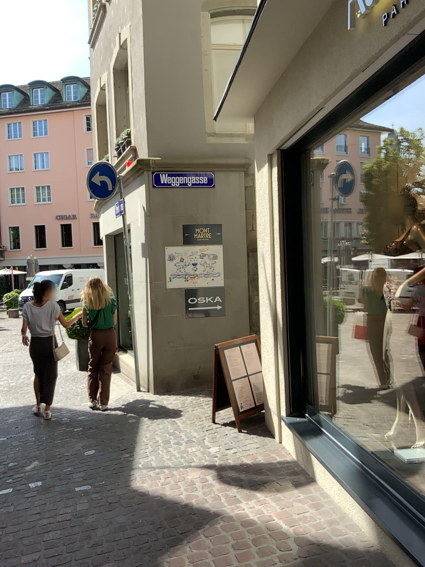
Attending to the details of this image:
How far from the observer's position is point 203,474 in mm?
3516

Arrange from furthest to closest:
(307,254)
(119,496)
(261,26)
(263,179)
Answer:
1. (263,179)
2. (307,254)
3. (119,496)
4. (261,26)

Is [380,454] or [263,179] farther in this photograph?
[263,179]

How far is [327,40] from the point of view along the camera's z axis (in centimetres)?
266

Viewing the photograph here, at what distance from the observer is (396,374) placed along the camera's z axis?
10.8 ft

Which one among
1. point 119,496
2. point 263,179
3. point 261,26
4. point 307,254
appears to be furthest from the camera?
point 263,179

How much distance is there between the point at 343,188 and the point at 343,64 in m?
1.52

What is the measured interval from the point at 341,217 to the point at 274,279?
75 cm

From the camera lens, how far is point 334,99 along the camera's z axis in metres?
2.72

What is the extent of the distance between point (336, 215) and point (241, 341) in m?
1.66

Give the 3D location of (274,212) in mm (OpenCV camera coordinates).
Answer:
(519, -587, 4012)

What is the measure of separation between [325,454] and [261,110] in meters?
3.05

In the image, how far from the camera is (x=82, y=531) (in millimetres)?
2848

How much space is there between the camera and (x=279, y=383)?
4082 mm

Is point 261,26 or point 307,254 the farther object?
point 307,254

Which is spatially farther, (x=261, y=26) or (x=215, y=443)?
(x=215, y=443)

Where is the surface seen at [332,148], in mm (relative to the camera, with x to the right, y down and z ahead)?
(980, -1101, 3904)

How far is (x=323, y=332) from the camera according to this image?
13.0 ft

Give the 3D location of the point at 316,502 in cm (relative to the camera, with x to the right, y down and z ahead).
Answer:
(64, 136, 292)

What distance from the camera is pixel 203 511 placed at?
9.64 feet

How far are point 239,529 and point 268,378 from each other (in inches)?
65.9

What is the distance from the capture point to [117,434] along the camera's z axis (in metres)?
4.64

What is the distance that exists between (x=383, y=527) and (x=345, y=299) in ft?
6.28
